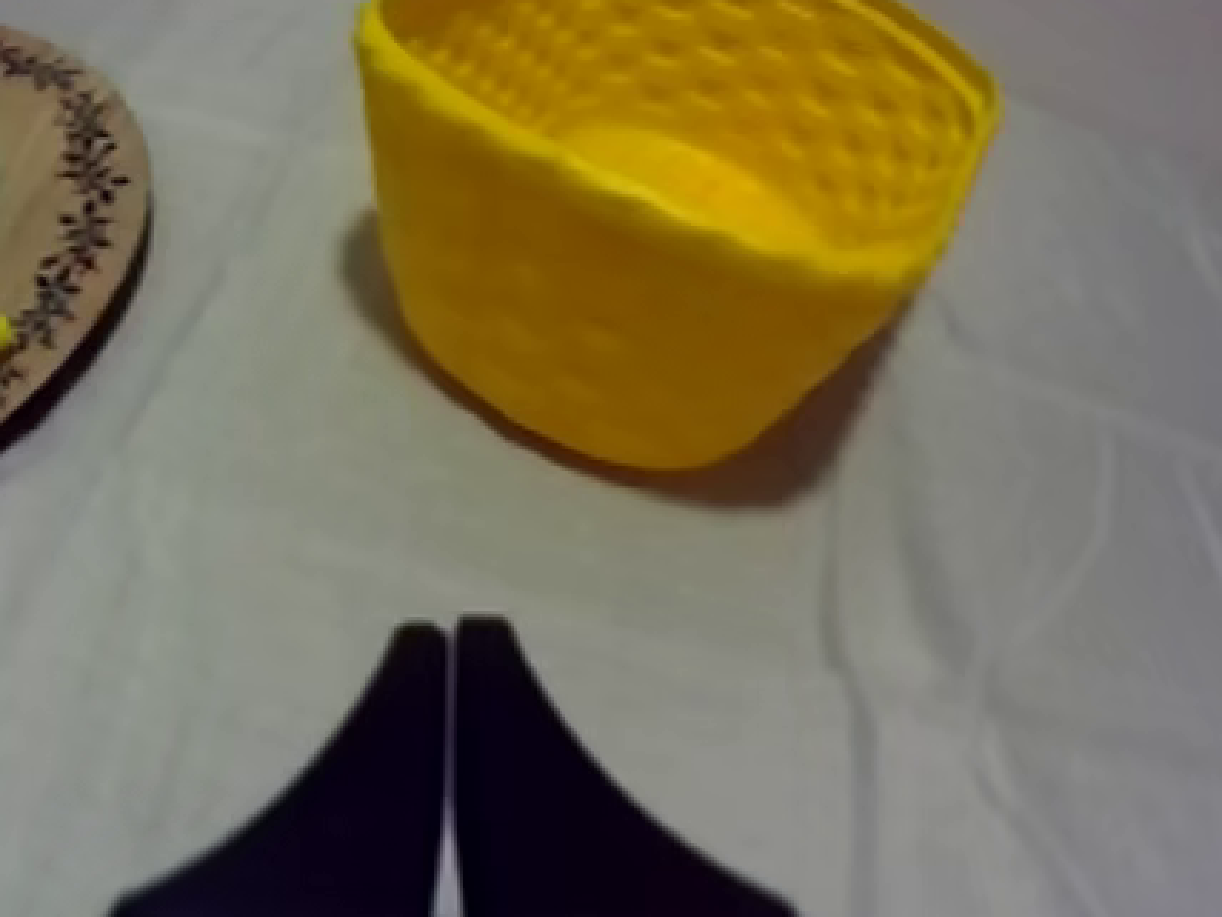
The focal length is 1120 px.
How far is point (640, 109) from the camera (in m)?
0.456
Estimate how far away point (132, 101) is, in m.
0.429
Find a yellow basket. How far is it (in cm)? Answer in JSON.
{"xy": [678, 127], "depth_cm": 45.8}
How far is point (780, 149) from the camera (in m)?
0.442
